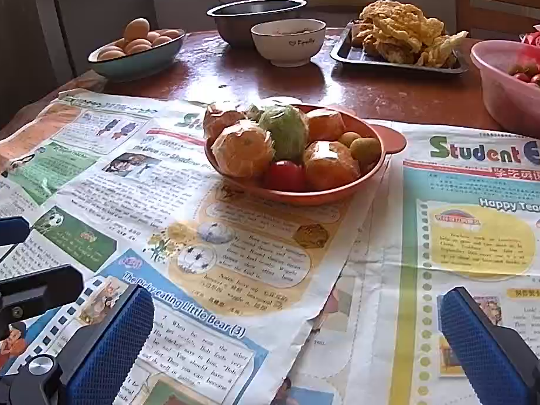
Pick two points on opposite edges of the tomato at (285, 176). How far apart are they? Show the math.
True size ≈ 2.9 cm
Edges: (264, 176), (304, 176)
Size in the image = 304 − 264 = 40 px
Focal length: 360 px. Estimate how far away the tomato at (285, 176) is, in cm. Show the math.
Distance from the camera = focal length × true size / size in the image = 360 × 2.9 / 40 = 26.1 cm
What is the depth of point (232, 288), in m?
0.217
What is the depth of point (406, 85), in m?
0.455
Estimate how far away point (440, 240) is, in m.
0.236
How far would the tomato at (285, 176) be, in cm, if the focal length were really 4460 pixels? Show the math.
Distance from the camera = focal length × true size / size in the image = 4460 × 2.9 / 40 = 323.4 cm
